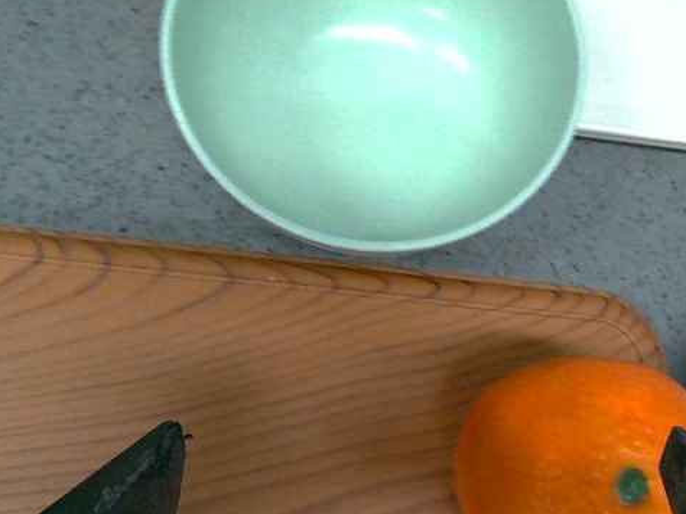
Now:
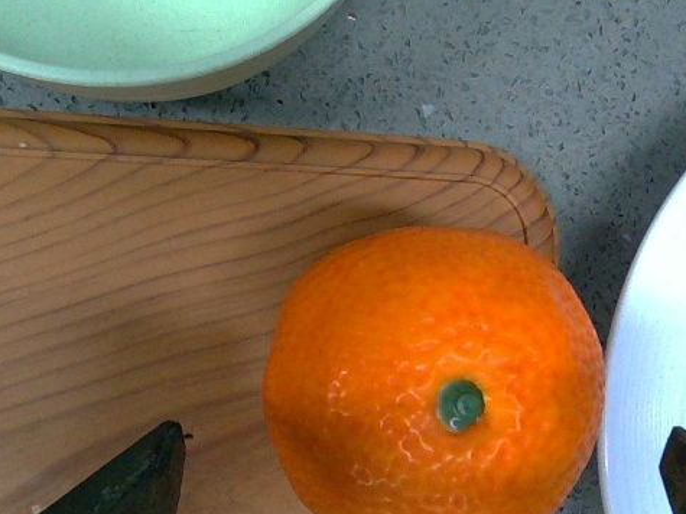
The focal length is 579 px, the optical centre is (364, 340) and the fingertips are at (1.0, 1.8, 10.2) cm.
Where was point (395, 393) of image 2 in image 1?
[586, 474]
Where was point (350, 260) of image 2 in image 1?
[545, 379]
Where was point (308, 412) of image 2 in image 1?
[519, 484]
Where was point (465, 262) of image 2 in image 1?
[631, 384]
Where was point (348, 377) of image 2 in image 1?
[552, 461]
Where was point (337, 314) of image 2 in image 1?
[540, 415]
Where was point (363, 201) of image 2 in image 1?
[515, 332]
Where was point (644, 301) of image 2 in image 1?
out of view
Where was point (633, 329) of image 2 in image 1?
out of view
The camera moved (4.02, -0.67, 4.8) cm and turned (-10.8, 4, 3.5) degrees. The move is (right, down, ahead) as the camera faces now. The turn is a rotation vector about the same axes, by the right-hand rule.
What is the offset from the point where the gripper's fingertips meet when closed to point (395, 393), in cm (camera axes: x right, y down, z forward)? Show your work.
Match in image 1: (586, 474)
Lens distortion: small
With the camera's turn undone = (586, 474) rotated by (10.8, -4, -3.5) degrees = (540, 349)
Shift in x = 540 - 395 = 145 px
Pixels from centre = 540 - 364 = 176 px
Depth = (focal length × move right - pixels from centre × move ahead) / shift = (579 × 4.02 - 176 × 4.8) / 145 = (2327.58 - 844.8) / 145 = 1482.78 / 145 = 10.2 cm
Right of the camera = (x - centre x) × depth / focal length = (395 - 364) × 10.2 / 579 = 0.5 cm
Down from the camera = (y - centre y) × depth / focal length = (393 - 340) × 10.2 / 579 = 0.9 cm
From the fingertips = (right, down, depth) - fingertips = (0.5, 0.9, 10.2) - (1.0, 1.8, 10.2) = (-0.5, -0.9, 0.0) cm
Between the fingers? yes
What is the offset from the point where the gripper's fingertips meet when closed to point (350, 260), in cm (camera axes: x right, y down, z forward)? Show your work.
Match in image 1: (545, 379)
Lens distortion: small
With the camera's turn undone = (545, 379) rotated by (10.8, -4, -3.5) degrees = (501, 260)
Shift in x = 501 - 350 = 151 px
Pixels from centre = 501 - 364 = 137 px
Depth = (focal length × move right - pixels from centre × move ahead) / shift = (579 × 4.02 - 137 × 4.8) / 151 = (2327.58 - 657.6) / 151 = 1669.98 / 151 = 11.1 cm
Right of the camera = (x - centre x) × depth / focal length = (350 - 364) × 11.1 / 579 = -0.3 cm
Down from the camera = (y - centre y) × depth / focal length = (260 - 340) × 11.1 / 579 = -1.5 cm
From the fingertips = (right, down, depth) - fingertips = (-0.3, -1.5, 11.1) - (1.0, 1.8, 10.2) = (-1.3, -3.3, 0.9) cm
Between the fingers? no
